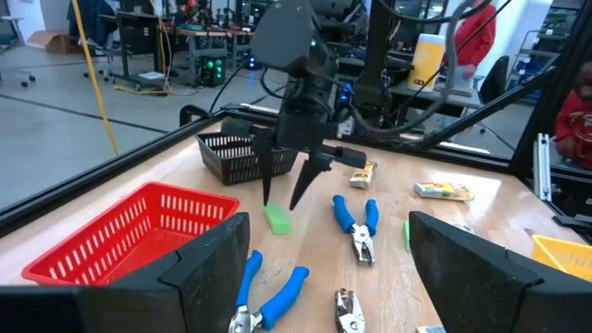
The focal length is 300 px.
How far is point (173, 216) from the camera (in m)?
0.344
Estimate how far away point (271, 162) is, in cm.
38.3
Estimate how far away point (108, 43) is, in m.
3.969
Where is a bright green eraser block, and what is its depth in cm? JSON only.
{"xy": [274, 211], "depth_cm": 40.9}
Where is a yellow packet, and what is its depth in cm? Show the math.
Position in the image: (449, 191)
Edges: (413, 188), (472, 193)
Size in pixels = √((472 - 413)² + (193 - 188)²) = 59 px
Actual size ≈ 10.3 cm
Distance = focal length · actual size / size in pixels = 300 · 10.3 / 59 = 52.4 cm
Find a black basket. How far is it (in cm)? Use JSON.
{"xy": [239, 171], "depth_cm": 46.5}
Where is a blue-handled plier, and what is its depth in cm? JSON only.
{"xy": [363, 231], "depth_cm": 37.7}
